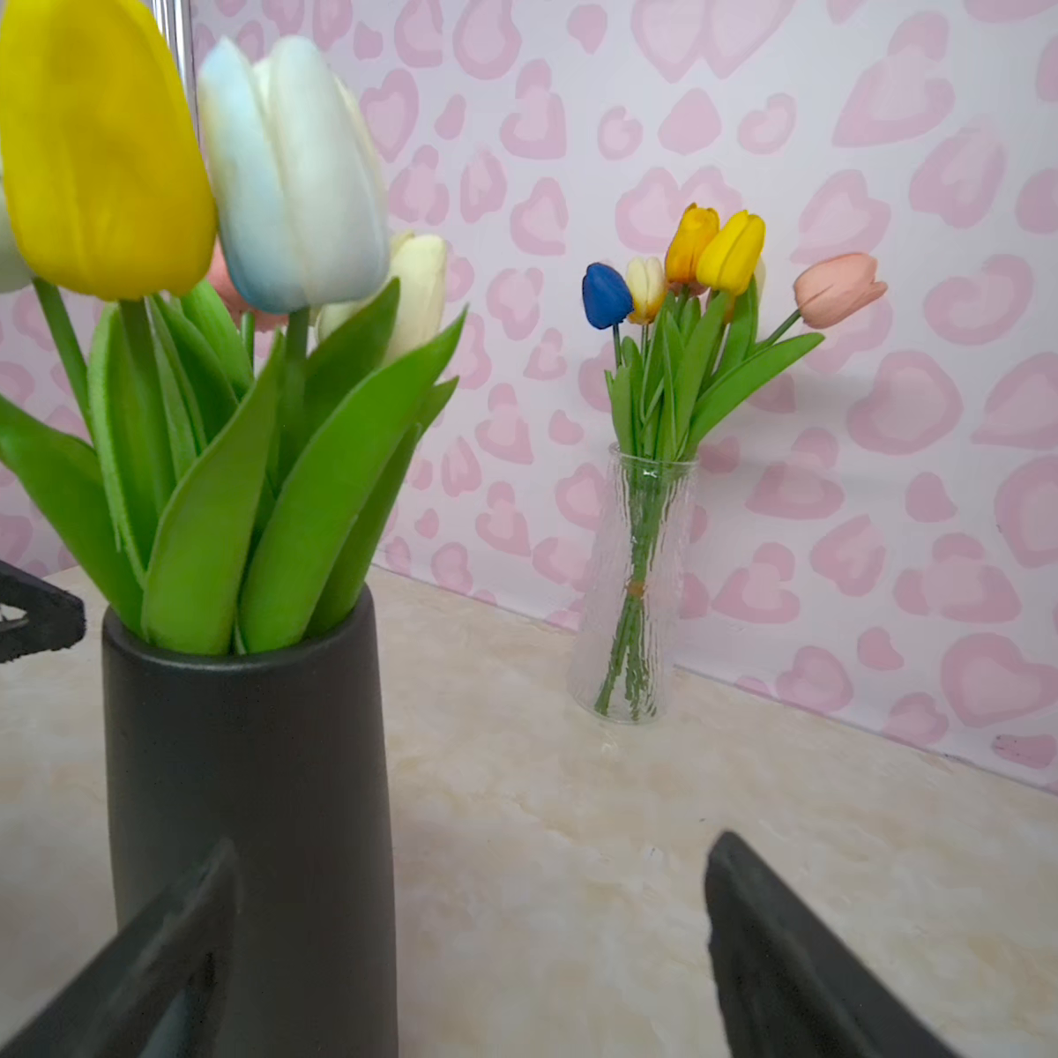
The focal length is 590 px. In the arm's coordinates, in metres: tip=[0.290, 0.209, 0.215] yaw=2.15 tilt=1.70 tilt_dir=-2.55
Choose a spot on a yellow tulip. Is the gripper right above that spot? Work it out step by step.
Yellow tulip: at (106, 182)
Going straight down, the gripper lands: below the image
Offset right in the image: about -0.064 m
Offset up in the image: about 0.039 m
Image right, in the arm's axes = (cos(yaw), sin(yaw)) = (cos(2.15), sin(2.15)) = (-0.547, 0.837)
Image up, in the arm's axes = (-sin(yaw), cos(yaw)) = (-0.837, -0.547)
Move = offset right * image right + offset up * image up = -0.064 * (-0.547, 0.837) + 0.039 * (-0.837, -0.547) = (0.002, -0.075) m
Target = tip + move = (0.290, 0.209) + (0.002, -0.075) = (0.292, 0.134) m
Distance to move = sqrt(0.002^2 + (-0.075)^2) = 0.075 m
Lined up (within 0.02 m)? 0.075 >= 0.02, so no
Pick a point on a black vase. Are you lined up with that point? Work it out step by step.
Black vase: at (247, 743)
Going straight down, the gripper lands: below the image
Offset right in the image: about -0.051 m
Offset up in the image: about 0.046 m
Image right, in the arm's axes = (cos(yaw), sin(yaw)) = (cos(2.15), sin(2.15)) = (-0.547, 0.837)
Image up, in the arm's axes = (-sin(yaw), cos(yaw)) = (-0.837, -0.547)
Move = offset right * image right + offset up * image up = -0.051 * (-0.547, 0.837) + 0.046 * (-0.837, -0.547) = (-0.011, -0.068) m
Target = tip + move = (0.290, 0.209) + (-0.011, -0.068) = (0.279, 0.141) m
Distance to move = sqrt((-0.011)^2 + (-0.068)^2) = 0.069 m
Lined up (within 0.02 m)? 0.069 >= 0.02, so no
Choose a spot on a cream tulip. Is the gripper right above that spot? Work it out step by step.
Cream tulip: at (288, 148)
Going straight down, the gripper lands: below the image
Offset right in the image: about -0.036 m
Offset up in the image: about 0.047 m
Image right, in the arm's axes = (cos(yaw), sin(yaw)) = (cos(2.15), sin(2.15)) = (-0.547, 0.837)
Image up, in the arm's axes = (-sin(yaw), cos(yaw)) = (-0.837, -0.547)
Move = offset right * image right + offset up * image up = -0.036 * (-0.547, 0.837) + 0.047 * (-0.837, -0.547) = (-0.020, -0.056) m
Target = tip + move = (0.290, 0.209) + (-0.020, -0.056) = (0.270, 0.153) m
Distance to move = sqrt((-0.020)^2 + (-0.056)^2) = 0.059 m
Lined up (within 0.02 m)? 0.059 >= 0.02, so no
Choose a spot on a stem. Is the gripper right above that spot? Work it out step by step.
Stem: at (70, 339)
Going straight down, the gripper lands: below the image
Offset right in the image: about -0.097 m
Offset up in the image: about 0.077 m
Image right, in the arm's axes = (cos(yaw), sin(yaw)) = (cos(2.15), sin(2.15)) = (-0.547, 0.837)
Image up, in the arm's axes = (-sin(yaw), cos(yaw)) = (-0.837, -0.547)
Move = offset right * image right + offset up * image up = -0.097 * (-0.547, 0.837) + 0.077 * (-0.837, -0.547) = (-0.011, -0.123) m
Target = tip + move = (0.290, 0.209) + (-0.011, -0.123) = (0.279, 0.086) m
Distance to move = sqrt((-0.011)^2 + (-0.123)^2) = 0.123 m
Lined up (within 0.02 m)? 0.123 >= 0.02, so no
